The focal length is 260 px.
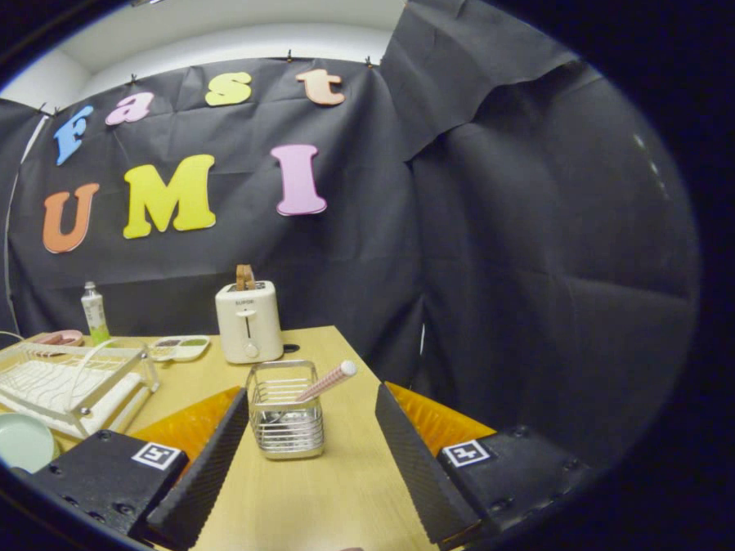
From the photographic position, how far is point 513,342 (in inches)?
22.00

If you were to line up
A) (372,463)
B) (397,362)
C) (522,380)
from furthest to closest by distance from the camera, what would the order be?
(397,362) → (522,380) → (372,463)

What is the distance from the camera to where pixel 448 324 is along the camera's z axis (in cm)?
82.0

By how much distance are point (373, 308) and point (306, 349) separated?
380 millimetres

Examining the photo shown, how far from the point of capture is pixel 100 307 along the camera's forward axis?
401 mm

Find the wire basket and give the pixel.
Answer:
[284, 409]

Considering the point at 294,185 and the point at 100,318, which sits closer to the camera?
the point at 100,318

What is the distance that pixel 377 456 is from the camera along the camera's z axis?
8.00 inches

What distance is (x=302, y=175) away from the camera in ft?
2.64

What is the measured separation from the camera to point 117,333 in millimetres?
560

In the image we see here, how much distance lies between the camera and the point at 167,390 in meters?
0.29

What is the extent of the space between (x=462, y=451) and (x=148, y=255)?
916mm

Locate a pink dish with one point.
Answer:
[60, 338]

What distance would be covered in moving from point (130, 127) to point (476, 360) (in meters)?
1.55

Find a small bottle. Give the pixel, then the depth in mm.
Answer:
(94,311), 370 mm

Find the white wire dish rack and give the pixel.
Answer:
(58, 383)

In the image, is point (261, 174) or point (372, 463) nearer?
point (372, 463)

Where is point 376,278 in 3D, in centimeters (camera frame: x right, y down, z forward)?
(3.1, 1.1, 89.3)

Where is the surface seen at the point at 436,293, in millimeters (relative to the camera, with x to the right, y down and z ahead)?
(237, 65, 870)

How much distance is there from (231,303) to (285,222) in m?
0.45

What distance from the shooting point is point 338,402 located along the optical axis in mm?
317

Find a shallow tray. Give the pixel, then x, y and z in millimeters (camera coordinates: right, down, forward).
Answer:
[180, 347], at (-432, 194, 482)

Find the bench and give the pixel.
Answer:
[307,499]
